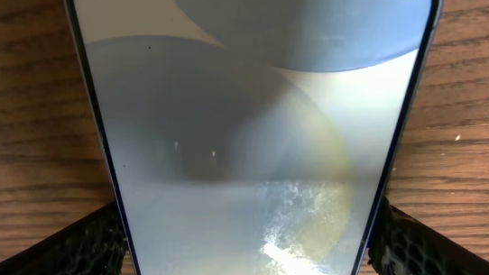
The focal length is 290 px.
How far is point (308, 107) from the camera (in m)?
0.07
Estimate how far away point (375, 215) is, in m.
0.09
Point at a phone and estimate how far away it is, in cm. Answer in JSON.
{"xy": [253, 114], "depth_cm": 7.3}
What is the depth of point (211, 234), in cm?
9.1
